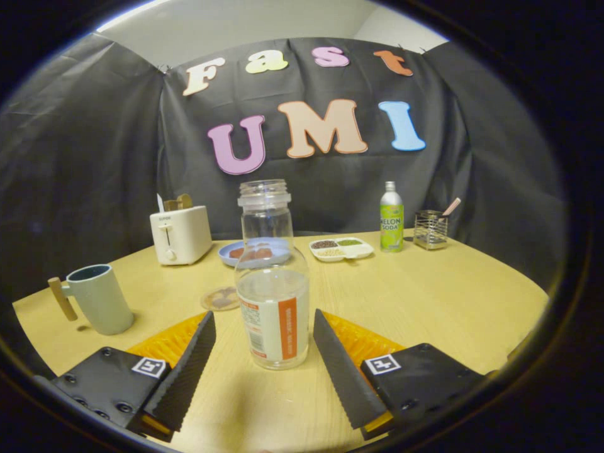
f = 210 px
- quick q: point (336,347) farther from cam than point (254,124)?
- no
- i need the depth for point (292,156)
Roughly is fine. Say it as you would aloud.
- eighty-five centimetres
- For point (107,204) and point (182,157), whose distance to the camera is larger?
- point (182,157)
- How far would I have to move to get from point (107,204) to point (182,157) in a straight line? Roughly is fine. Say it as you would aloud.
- fifty-one centimetres
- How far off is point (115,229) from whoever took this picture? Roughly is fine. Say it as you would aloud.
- sixty-three centimetres
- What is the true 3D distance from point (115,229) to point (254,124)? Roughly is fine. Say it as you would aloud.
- eighty-five centimetres
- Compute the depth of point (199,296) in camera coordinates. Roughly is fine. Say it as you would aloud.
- thirty-three centimetres
